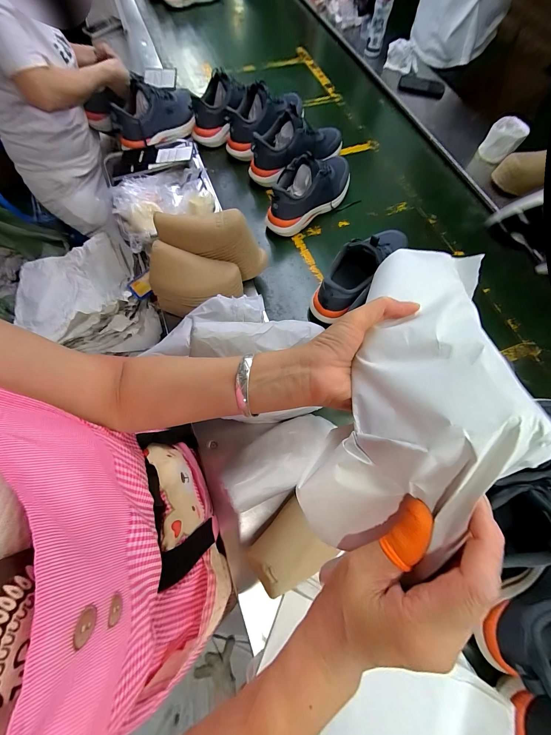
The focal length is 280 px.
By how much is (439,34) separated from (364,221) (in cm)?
99.6

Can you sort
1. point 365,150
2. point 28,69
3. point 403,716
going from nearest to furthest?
point 403,716, point 28,69, point 365,150

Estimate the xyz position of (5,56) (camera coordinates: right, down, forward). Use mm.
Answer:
(-633, -730, 645)

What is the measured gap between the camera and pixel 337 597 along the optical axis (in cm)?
17.8

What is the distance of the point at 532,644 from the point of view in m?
0.390

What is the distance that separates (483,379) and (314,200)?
2.436ft

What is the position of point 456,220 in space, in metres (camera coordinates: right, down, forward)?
(0.573, -0.467, 0.872)

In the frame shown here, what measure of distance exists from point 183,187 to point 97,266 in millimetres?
341

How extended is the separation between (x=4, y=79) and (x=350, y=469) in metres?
1.212

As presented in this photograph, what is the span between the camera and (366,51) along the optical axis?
114.5 centimetres

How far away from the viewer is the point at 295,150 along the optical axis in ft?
2.667

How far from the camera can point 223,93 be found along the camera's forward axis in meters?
0.875

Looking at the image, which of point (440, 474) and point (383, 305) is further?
point (383, 305)

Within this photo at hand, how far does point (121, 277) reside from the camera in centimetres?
78.9

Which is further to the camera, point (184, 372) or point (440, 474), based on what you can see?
point (184, 372)

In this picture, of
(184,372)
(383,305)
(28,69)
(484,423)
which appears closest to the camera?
(484,423)

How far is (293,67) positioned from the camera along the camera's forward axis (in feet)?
3.717

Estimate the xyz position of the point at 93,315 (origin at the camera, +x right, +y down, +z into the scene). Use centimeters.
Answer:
(-44.3, -12.5, 66.7)

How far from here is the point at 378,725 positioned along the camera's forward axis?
1.386 feet

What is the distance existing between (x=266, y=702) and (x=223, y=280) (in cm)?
58.4

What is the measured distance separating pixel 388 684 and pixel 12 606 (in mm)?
594

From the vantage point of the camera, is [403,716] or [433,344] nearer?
[433,344]

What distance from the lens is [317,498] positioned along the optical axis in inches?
7.95
